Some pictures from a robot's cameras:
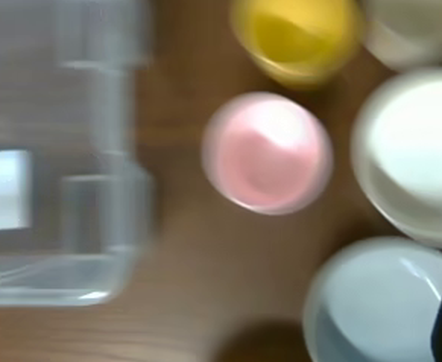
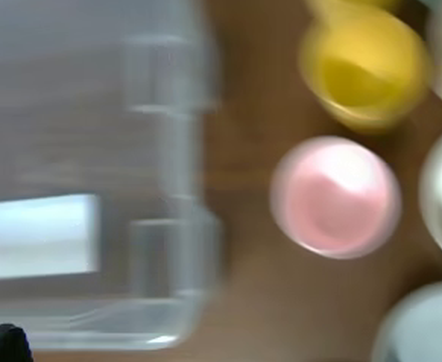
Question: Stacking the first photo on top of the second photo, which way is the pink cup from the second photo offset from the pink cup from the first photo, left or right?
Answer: right

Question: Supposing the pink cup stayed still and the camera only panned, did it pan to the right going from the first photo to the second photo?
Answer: no

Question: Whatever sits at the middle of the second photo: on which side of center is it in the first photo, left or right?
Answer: left

